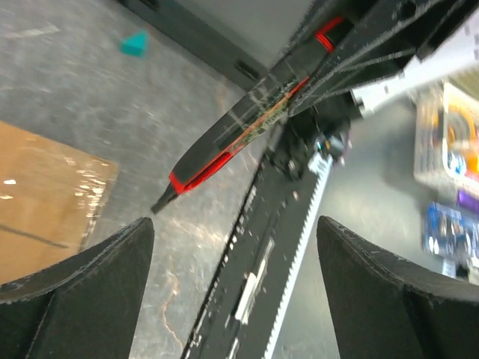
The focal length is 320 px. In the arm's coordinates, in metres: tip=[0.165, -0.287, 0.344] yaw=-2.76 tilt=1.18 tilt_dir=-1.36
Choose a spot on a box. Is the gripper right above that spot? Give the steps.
Box: at (11, 220)
Going straight down, the gripper lands at: (145, 253)
Offset right in the image: about -0.127 m
Offset up in the image: about 0.019 m
Image right, in the arm's axes = (cos(yaw), sin(yaw)) = (cos(-2.76), sin(-2.76)) = (-0.928, -0.372)
Image up, in the arm's axes = (-sin(yaw), cos(yaw)) = (0.372, -0.928)
Move = offset right * image right + offset up * image up = -0.127 * (-0.928, -0.372) + 0.019 * (0.372, -0.928) = (0.125, 0.030) m
Goal = tip + move = (0.165, -0.287) + (0.125, 0.030) = (0.290, -0.257) m
Distance to move = sqrt(0.125^2 + 0.030^2) = 0.129 m
Lined up (within 0.02 m)? 0.129 >= 0.02, so no
